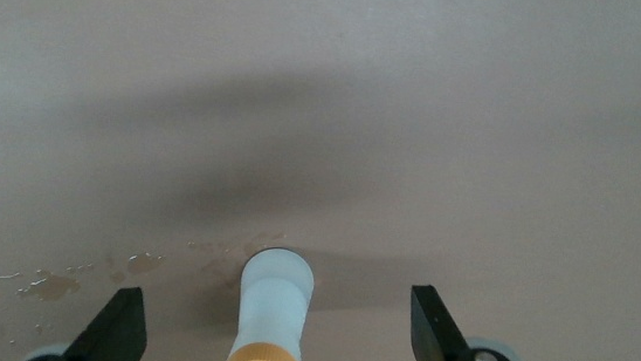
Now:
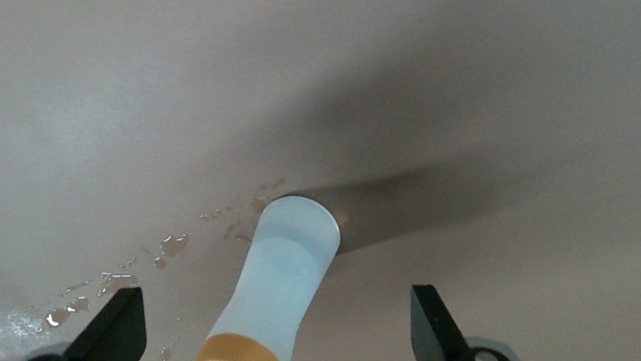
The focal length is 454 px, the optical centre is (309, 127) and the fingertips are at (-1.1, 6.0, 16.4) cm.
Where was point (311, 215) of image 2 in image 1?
[301, 268]
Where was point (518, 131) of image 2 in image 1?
[468, 250]
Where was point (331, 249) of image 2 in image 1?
[308, 301]
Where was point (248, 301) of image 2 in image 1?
[269, 321]
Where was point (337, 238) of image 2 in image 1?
[311, 295]
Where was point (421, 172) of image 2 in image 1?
[388, 260]
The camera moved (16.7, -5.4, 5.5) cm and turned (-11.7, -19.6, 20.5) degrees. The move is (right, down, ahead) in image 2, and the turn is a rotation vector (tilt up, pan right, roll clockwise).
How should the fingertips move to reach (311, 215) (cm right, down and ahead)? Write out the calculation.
In image 1: (301, 268)
Lens distortion: small
Corrected for the turn = (301, 268) rotated by (11.7, 19.6, -20.5) degrees = (492, 144)
Parallax in x = 492 − 311 = 181 px
Pixels from centre = 492 − 309 = 183 px
Depth = (focal length × move right − pixels from centre × move ahead) / parallax = (454 × 16.7 − 183 × 5.5) / 181 = (7581.8 − 1006.5) / 181 = 6575.3 / 181 = 36.3 cm
Right of the camera = (x − centre x) × depth / focal length = (311 − 309) × 36.3 / 454 = 0.2 cm
Down from the camera = (y − centre y) × depth / focal length = (215 − 127) × 36.3 / 454 = 7.0 cm
Offset = (right, down, depth) − fingertips = (0.2, 7.0, 36.3) − (-1.1, 6.0, 16.4) = (1.3, 1.0, 19.9) cm
Would the fingertips close on that exact spot? no
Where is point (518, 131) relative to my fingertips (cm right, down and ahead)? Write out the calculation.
In image 1: (468, 250)
Lens distortion: small
Corrected for the turn = (468, 250) rotated by (11.7, 19.6, -20.5) degrees = (691, 65)
Parallax in x = 691 − 518 = 173 px
Pixels from centre = 691 − 309 = 382 px
Depth = (focal length × move right − pixels from centre × move ahead) / parallax = (454 × 16.7 − 382 × 5.5) / 173 = (7581.8 − 2101) / 173 = 5480.8 / 173 = 31.7 cm
Right of the camera = (x − centre x) × depth / focal length = (518 − 309) × 31.7 / 454 = 14.6 cm
Down from the camera = (y − centre y) × depth / focal length = (131 − 127) × 31.7 / 454 = 0.3 cm
Offset = (right, down, depth) − fingertips = (14.6, 0.3, 31.7) − (-1.1, 6.0, 16.4) = (15.7, -5.7, 15.3) cm
Would the fingertips close on that exact spot? no
